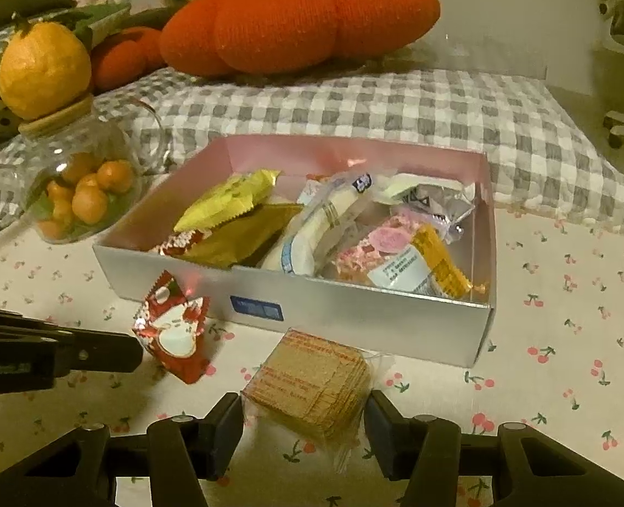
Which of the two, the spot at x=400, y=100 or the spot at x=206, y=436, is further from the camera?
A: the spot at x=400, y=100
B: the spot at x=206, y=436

A

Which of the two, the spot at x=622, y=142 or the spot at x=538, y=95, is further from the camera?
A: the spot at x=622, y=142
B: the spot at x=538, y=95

A

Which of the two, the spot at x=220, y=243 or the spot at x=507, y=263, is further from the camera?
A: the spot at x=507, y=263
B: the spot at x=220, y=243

A

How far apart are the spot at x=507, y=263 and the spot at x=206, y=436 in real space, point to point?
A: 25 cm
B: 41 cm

A

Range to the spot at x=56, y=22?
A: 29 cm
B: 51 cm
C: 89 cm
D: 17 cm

A

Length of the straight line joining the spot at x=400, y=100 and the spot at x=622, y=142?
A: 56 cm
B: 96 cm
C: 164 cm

C

